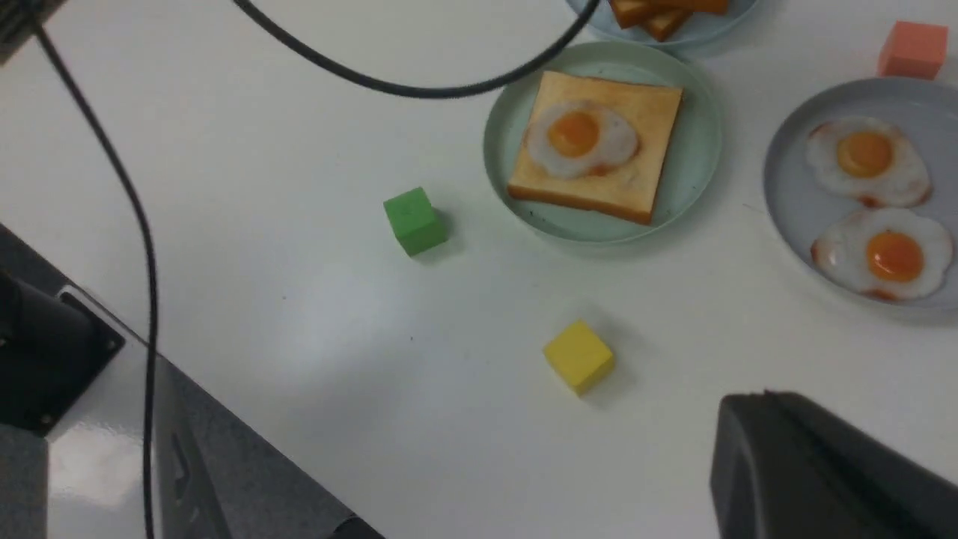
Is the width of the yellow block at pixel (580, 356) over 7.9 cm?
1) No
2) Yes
1
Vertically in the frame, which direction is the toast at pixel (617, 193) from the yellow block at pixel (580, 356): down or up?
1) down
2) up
2
